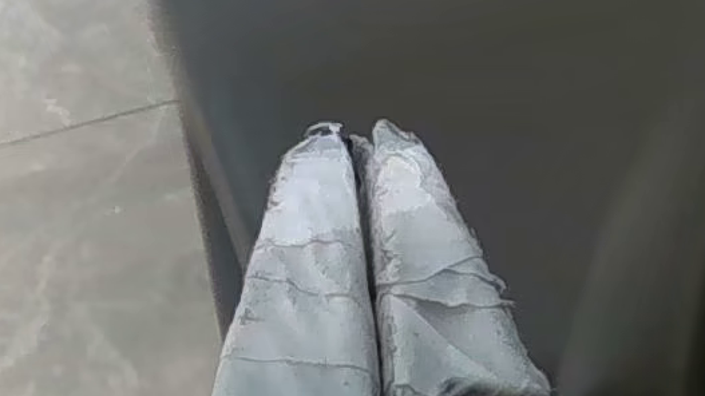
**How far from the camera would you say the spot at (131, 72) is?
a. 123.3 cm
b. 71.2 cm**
a.

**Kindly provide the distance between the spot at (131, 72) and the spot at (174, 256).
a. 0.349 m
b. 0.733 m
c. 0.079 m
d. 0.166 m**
a.

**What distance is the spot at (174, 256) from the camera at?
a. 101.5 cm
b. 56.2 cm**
a.

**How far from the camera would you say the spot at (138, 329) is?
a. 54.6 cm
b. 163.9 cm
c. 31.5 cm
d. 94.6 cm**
d.

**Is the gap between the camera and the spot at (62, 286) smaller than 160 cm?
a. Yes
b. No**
a.

